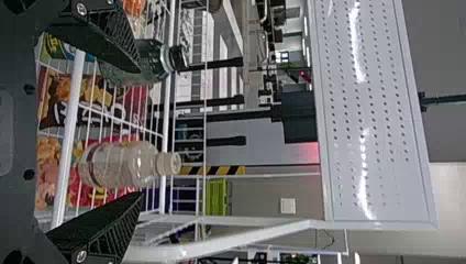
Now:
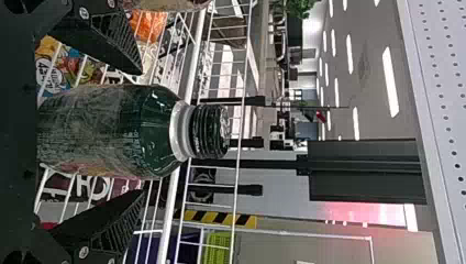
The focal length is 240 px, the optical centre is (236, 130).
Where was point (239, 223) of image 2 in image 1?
[229, 173]
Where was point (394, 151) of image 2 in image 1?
hidden
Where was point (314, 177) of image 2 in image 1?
[288, 123]
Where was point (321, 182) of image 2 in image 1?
[292, 126]
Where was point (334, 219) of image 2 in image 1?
[311, 162]
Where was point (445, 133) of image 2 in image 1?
[325, 60]
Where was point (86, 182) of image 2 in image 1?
[109, 112]
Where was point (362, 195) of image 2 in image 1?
hidden
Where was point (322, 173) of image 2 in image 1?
[293, 118]
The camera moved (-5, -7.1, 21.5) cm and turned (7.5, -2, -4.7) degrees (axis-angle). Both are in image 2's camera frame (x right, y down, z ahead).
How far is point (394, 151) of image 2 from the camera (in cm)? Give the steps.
In image 1: hidden, so can't triangulate
Depth ≈ 121.6 cm
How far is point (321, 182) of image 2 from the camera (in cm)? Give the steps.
In image 1: (292, 126)
Lens distortion: small
Corrected for the turn = (292, 126) rotated by (-7.5, 2, 4.7) degrees = (300, 163)
Disparity in x = 300 − 321 = -21 px
Pixels from centre = 300 − 236 = 64 px
Depth = (focal length × move right − pixels from centre × move ahead) / disparity = (240 × (-5) − 64 × 21.5) / (-21) = (-1200 − 1376) / (-21) = -2576 / (-21) = 122.7 cm
